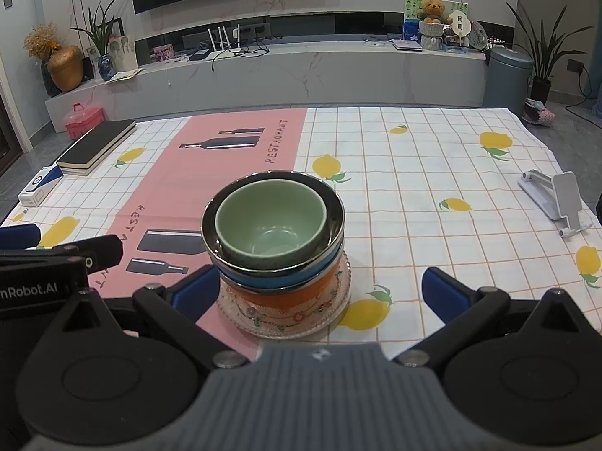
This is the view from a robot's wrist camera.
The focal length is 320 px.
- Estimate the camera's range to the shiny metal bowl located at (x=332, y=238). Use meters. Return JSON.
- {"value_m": 0.254}
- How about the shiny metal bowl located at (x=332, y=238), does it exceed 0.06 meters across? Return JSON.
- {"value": true}
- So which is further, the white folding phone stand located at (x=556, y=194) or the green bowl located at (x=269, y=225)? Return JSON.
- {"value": "white folding phone stand"}
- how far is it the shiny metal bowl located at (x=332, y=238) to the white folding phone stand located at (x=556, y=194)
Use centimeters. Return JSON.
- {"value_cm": 36.2}
